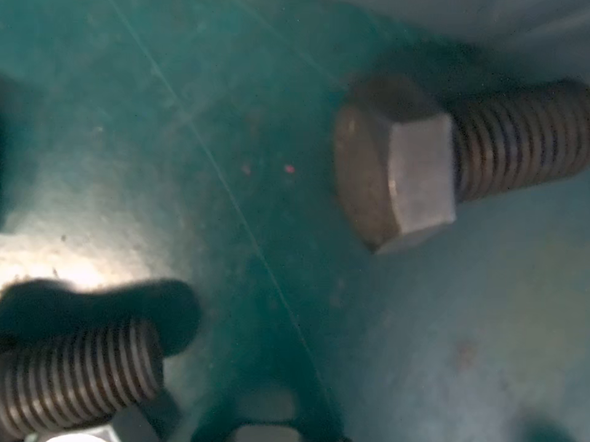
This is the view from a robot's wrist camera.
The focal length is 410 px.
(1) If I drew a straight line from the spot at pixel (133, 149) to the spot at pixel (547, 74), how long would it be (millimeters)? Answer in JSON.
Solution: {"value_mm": 77}
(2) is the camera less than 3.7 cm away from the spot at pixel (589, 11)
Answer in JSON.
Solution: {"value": false}
